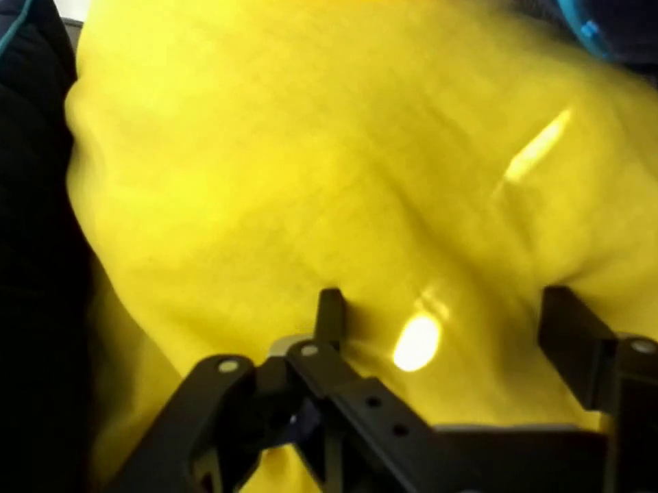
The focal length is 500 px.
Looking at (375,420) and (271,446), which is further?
(271,446)

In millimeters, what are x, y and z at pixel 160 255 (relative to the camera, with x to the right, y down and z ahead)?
(-59, 3, 180)

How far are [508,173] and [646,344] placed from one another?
63mm

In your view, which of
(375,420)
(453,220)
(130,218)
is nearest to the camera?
(375,420)

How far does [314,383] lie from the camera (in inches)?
4.14

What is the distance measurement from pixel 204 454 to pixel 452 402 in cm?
8.4

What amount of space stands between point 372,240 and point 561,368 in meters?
0.069

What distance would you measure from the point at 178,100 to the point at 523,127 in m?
0.134

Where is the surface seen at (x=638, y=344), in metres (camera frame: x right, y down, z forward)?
(0.076, 0.024, 0.120)

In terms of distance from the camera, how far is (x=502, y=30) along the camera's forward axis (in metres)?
0.171

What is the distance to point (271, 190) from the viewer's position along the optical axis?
0.170 metres

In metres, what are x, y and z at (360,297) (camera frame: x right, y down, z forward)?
(0.010, 0.016, 0.158)

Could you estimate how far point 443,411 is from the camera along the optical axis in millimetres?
151

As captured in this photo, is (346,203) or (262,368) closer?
(262,368)

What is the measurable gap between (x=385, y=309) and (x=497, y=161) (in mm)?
59

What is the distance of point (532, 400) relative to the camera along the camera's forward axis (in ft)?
0.495

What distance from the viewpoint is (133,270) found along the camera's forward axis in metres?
0.183

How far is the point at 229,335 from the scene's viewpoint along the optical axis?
0.551 feet

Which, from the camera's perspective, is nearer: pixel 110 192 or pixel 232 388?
pixel 232 388

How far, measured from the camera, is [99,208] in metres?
0.204

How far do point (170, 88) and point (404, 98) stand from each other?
101mm

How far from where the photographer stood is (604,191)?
0.145 m

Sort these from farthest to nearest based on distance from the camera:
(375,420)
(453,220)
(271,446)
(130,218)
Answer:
(130,218)
(453,220)
(271,446)
(375,420)
